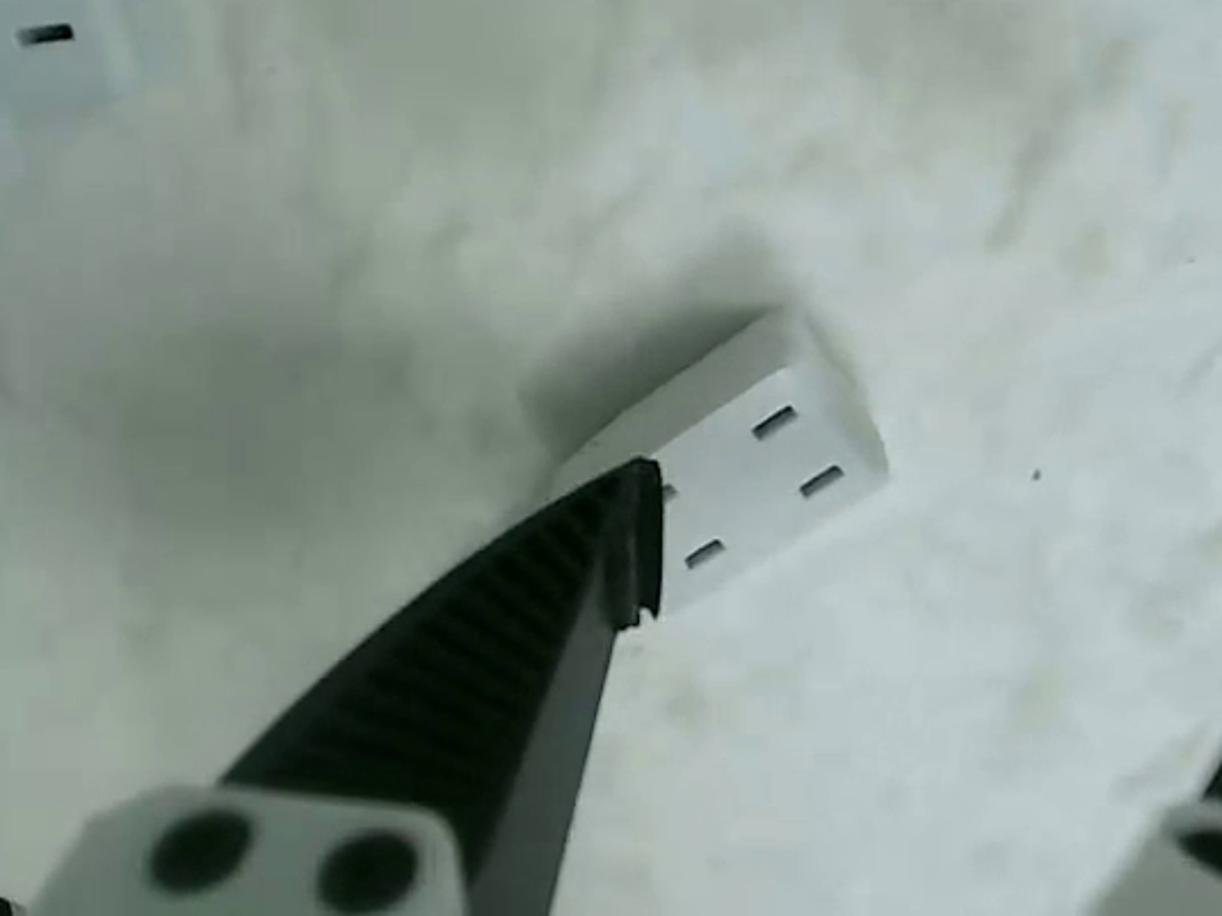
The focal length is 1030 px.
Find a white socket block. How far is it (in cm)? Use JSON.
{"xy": [750, 462], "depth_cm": 15.6}
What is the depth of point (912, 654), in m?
0.190
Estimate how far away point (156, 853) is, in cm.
7.0
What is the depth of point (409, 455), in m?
0.175
